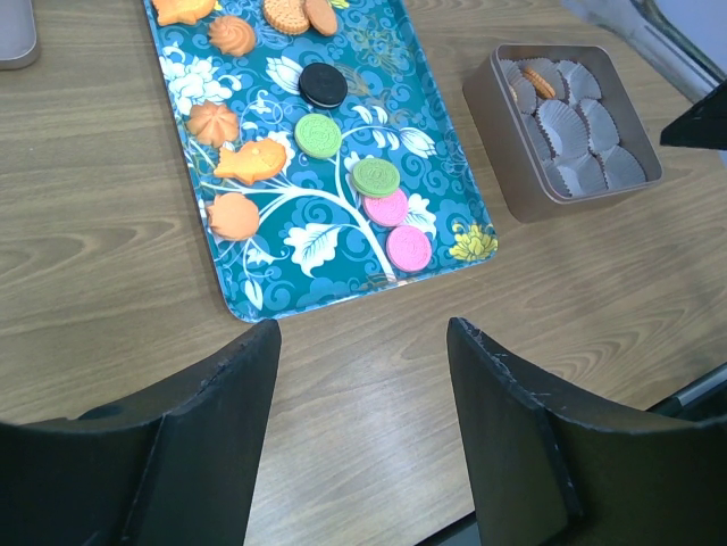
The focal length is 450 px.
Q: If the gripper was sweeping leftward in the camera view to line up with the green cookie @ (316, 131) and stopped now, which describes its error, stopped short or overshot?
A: Stopped short
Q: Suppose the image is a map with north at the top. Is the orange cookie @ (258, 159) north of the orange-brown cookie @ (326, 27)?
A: No
